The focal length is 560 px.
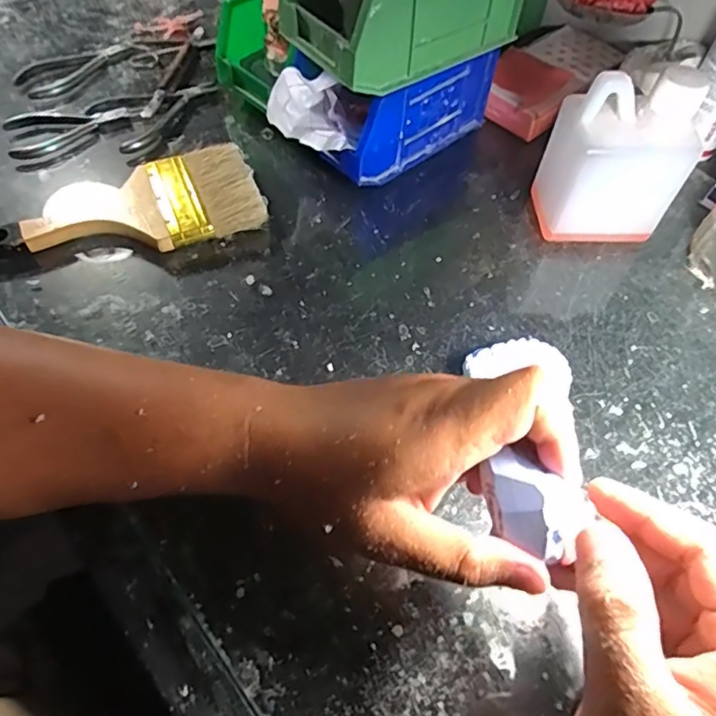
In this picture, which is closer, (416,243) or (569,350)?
(569,350)

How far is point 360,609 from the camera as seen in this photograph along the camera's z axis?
312 mm

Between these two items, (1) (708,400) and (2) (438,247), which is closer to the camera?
(1) (708,400)

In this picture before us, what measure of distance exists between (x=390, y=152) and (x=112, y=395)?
319 millimetres

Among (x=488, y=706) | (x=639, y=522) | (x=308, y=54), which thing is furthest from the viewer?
(x=308, y=54)

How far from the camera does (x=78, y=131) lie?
530 millimetres

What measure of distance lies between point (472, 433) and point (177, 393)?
14.8 cm

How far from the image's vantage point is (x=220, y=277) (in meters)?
0.44

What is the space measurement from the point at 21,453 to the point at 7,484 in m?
0.02

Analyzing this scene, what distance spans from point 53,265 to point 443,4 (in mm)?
351

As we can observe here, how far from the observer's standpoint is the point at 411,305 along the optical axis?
0.43 meters

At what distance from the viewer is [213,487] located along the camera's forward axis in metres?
0.28

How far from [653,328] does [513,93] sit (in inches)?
10.09

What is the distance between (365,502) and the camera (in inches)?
9.57

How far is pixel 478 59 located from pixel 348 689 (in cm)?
48.0

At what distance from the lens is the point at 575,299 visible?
441mm

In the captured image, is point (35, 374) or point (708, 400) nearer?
point (35, 374)

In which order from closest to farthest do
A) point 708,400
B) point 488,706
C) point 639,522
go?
point 639,522, point 488,706, point 708,400

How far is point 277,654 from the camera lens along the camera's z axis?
0.30m

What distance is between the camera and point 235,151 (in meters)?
0.49

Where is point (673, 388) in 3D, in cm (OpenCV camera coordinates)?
(22.3, 2.2, 39.8)

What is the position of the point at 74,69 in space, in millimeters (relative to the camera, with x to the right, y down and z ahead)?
(-288, -293, 582)

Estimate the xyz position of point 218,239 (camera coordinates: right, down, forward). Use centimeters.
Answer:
(-11.2, -9.5, 45.7)
